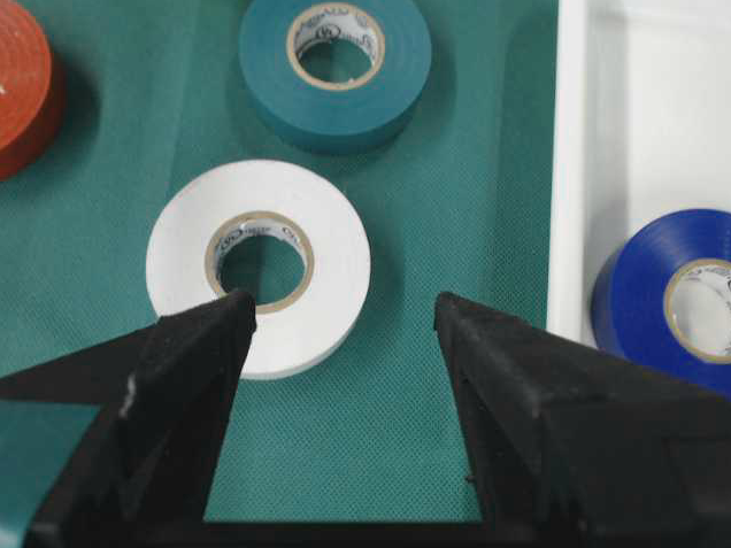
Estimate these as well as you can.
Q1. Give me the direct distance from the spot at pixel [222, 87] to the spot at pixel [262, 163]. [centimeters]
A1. 4.9 cm

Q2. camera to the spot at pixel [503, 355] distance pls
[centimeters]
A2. 10.9 cm

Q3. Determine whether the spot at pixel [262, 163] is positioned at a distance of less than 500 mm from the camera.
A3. yes

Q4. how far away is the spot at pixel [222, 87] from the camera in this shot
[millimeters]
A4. 294 mm

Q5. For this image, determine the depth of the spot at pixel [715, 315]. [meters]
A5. 0.277 m

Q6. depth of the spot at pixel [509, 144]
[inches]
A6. 11.6 in

